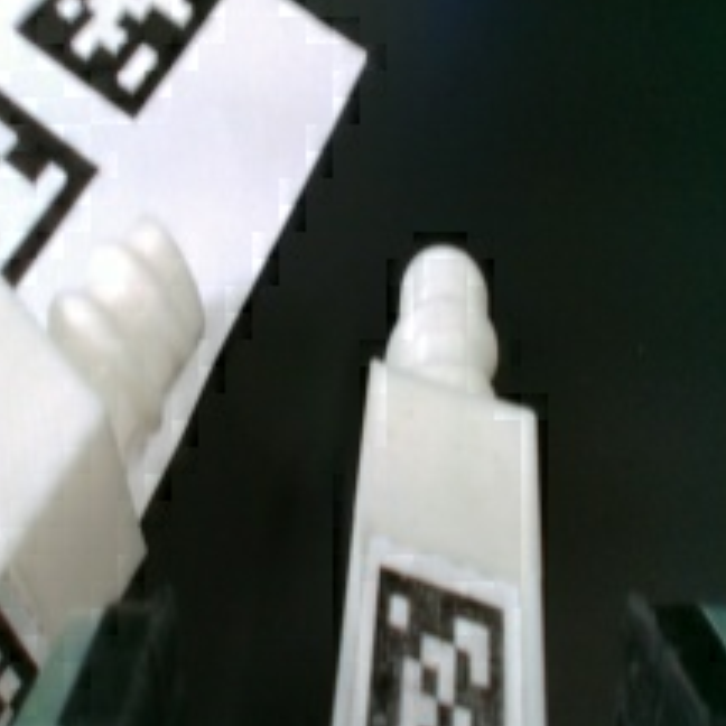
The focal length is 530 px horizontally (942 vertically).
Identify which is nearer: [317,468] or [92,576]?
[92,576]

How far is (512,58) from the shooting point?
18.5 centimetres

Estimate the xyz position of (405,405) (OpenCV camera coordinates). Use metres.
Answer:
(0.007, 0.004, 0.094)

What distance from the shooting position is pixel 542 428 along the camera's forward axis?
13.1 centimetres

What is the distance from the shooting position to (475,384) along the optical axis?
101 millimetres

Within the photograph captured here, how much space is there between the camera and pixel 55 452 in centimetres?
8.3

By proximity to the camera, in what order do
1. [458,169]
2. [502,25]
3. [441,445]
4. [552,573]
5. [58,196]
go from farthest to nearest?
[502,25], [458,169], [58,196], [552,573], [441,445]

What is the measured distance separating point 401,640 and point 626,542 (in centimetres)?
7.0

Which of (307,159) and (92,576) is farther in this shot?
(307,159)

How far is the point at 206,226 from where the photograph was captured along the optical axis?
143mm

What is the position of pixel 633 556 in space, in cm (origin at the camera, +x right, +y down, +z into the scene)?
(6.2, 2.5, 12.2)

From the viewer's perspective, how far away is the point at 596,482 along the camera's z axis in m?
0.128

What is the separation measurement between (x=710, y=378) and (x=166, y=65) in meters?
0.165

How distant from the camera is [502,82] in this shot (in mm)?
180

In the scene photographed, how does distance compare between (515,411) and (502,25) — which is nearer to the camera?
(515,411)

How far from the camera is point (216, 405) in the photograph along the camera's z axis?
124mm

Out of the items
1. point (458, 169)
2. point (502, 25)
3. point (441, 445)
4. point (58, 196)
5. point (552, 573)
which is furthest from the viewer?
point (502, 25)

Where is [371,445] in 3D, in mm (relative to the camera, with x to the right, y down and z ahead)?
(1, 8, 90)

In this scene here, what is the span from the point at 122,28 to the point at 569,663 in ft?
0.534

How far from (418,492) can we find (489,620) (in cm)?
1.6

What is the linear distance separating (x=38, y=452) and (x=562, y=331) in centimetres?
12.1

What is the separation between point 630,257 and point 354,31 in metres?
0.097

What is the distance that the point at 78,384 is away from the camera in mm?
88
